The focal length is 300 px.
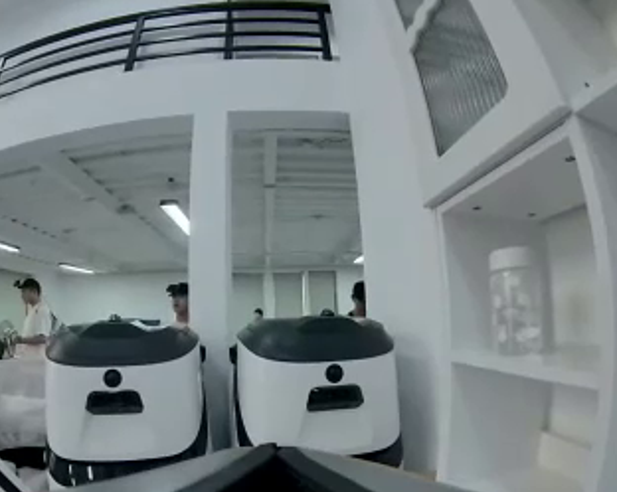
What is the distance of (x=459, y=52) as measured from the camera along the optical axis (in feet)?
1.285

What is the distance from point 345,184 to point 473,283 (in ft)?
9.528

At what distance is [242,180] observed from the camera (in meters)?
3.003

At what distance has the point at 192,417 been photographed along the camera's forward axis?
78.2 cm

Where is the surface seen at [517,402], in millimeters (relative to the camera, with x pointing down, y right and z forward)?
(258, 379, 431)

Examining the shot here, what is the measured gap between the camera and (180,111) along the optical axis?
1.728 m

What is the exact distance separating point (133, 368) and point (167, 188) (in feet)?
8.957

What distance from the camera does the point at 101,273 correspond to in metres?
5.217

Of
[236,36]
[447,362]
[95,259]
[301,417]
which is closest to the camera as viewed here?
[447,362]

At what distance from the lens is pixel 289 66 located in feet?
6.217

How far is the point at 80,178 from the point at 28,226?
208.7 centimetres

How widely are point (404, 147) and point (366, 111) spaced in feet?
1.687

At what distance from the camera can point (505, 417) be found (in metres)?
0.421

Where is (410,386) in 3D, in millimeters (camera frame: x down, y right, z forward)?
(519, 399, 1031)

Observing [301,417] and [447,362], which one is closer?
[447,362]

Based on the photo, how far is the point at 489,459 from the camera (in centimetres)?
39.9

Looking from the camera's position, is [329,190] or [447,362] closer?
[447,362]

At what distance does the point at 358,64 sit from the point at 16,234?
518.7 centimetres

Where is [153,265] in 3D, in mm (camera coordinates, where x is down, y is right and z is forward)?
(309, -2991, 5321)

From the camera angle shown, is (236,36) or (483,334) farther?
(236,36)

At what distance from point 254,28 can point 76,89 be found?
1425 mm

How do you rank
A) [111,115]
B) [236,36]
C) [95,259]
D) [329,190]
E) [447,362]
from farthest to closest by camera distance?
[95,259] → [329,190] → [236,36] → [111,115] → [447,362]

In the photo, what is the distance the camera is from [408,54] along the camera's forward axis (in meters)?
0.539
